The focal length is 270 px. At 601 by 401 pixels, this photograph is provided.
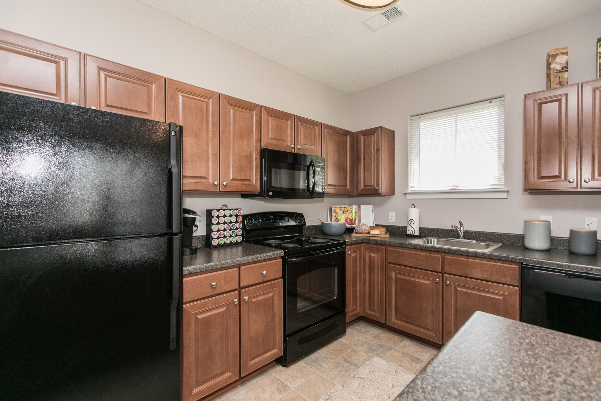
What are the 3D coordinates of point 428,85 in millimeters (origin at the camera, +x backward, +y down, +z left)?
(-2971, -1241, -1384)

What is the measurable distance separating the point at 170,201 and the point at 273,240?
1.26 metres

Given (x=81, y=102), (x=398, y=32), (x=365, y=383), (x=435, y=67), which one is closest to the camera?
(x=81, y=102)

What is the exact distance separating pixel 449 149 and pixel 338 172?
3.87 ft

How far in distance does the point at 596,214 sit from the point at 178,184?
2.96 meters

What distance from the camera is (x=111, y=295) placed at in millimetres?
1271

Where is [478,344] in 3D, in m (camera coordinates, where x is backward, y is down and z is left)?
(-0.71, 0.37, -0.46)

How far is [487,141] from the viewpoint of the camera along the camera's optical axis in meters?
2.63

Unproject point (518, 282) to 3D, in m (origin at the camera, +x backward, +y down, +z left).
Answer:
(-1.90, 0.57, -1.50)

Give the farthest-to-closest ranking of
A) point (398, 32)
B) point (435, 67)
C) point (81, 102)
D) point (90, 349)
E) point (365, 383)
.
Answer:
point (435, 67) > point (398, 32) > point (365, 383) > point (81, 102) > point (90, 349)

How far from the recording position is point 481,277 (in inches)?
81.0

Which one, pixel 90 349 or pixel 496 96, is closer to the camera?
pixel 90 349

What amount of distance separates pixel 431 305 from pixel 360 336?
0.72m

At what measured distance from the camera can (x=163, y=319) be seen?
4.71ft

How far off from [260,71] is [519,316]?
296 centimetres

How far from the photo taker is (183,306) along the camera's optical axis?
1585 mm

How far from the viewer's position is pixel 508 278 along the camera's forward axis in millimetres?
1938

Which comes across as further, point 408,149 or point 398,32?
point 408,149

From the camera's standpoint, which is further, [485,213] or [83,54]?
[485,213]

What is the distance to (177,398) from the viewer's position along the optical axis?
1.49 meters

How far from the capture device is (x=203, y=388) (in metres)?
1.68

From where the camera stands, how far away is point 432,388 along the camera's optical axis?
1.74 ft

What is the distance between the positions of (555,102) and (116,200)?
9.51 ft
